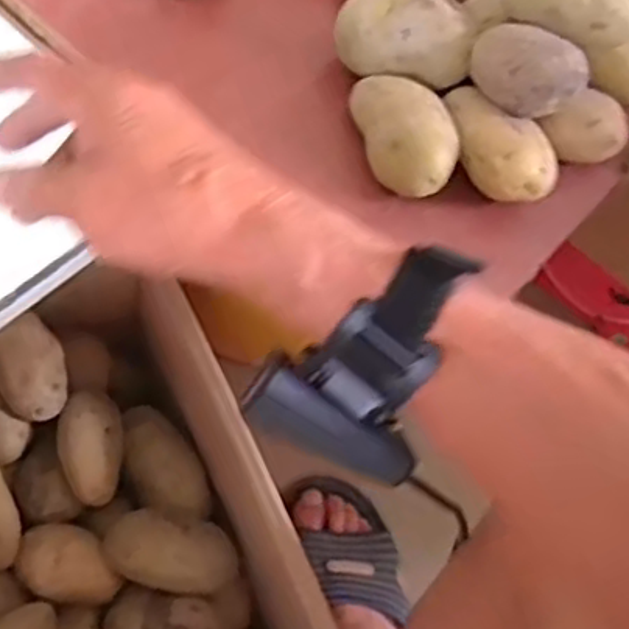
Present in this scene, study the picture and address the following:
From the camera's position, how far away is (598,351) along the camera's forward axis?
0.33m

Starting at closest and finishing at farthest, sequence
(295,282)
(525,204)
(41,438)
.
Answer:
1. (295,282)
2. (525,204)
3. (41,438)

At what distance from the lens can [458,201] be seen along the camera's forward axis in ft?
1.78

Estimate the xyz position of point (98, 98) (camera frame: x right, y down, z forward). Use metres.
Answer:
(-0.088, -0.088, 0.357)

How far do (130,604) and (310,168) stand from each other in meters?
0.36

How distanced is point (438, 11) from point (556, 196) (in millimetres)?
132

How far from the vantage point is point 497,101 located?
531 mm

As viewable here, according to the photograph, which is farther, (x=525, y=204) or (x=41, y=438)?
(x=41, y=438)

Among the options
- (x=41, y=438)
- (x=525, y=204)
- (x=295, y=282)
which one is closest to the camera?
(x=295, y=282)

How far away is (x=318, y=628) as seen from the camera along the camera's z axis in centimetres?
59.7

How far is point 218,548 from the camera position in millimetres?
685

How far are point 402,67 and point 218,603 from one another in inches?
15.83

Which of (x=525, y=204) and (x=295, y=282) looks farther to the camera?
(x=525, y=204)

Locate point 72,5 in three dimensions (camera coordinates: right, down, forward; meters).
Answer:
(-0.158, -0.202, 0.563)

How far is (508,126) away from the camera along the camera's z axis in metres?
0.52

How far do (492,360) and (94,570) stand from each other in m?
0.44

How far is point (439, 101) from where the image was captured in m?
0.53

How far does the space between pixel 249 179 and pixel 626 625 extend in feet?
0.68

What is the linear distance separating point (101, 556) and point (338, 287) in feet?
1.39

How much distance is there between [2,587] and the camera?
27.20 inches

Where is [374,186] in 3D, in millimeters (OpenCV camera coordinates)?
(35, -77, 542)

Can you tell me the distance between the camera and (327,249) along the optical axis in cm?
33.0
